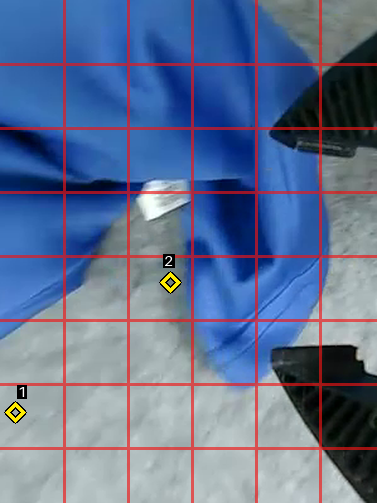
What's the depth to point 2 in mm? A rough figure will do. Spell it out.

one hundred ninety-four millimetres

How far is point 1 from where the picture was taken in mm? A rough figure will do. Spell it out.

one hundred eighty millimetres

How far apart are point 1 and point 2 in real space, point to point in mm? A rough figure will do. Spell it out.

sixty-six millimetres

